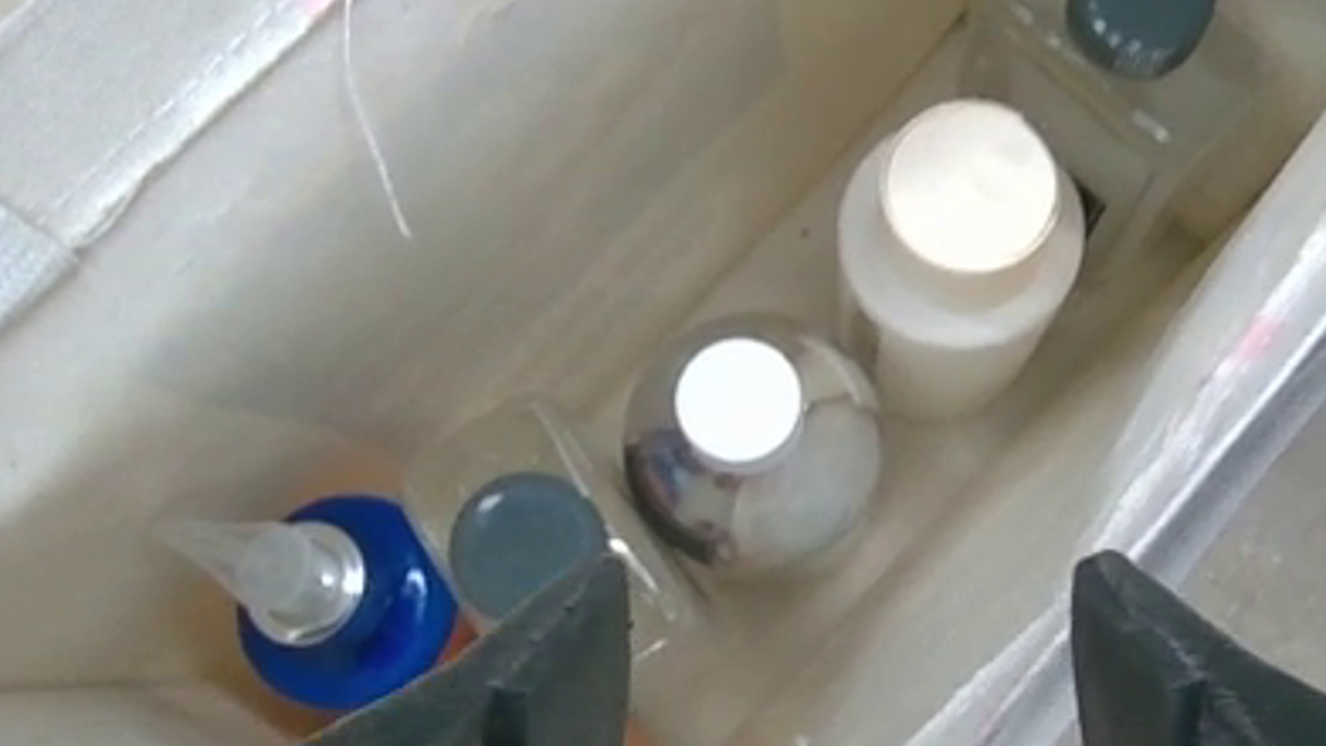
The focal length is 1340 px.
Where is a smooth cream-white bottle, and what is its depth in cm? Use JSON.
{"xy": [961, 222], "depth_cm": 34.5}
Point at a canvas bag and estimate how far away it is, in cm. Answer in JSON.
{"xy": [486, 69], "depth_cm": 26.5}
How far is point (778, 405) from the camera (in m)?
0.327
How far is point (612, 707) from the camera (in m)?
0.137
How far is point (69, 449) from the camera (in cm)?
25.3
